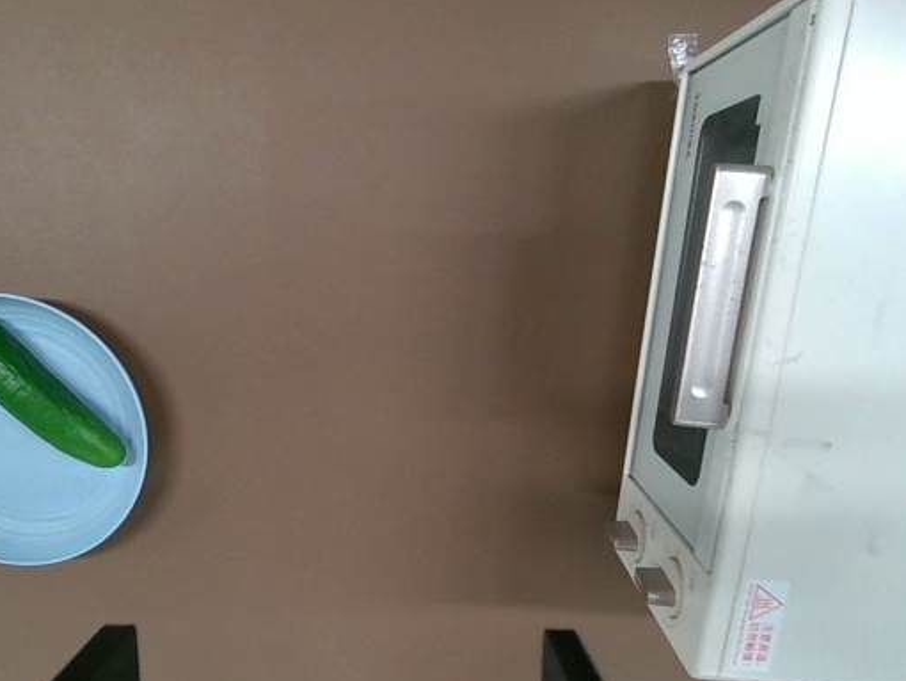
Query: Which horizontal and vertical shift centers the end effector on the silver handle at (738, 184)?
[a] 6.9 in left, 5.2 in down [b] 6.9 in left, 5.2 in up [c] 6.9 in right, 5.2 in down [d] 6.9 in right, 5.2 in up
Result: d
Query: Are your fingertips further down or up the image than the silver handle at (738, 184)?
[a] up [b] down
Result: b
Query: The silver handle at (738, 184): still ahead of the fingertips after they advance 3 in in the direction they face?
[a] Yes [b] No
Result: a
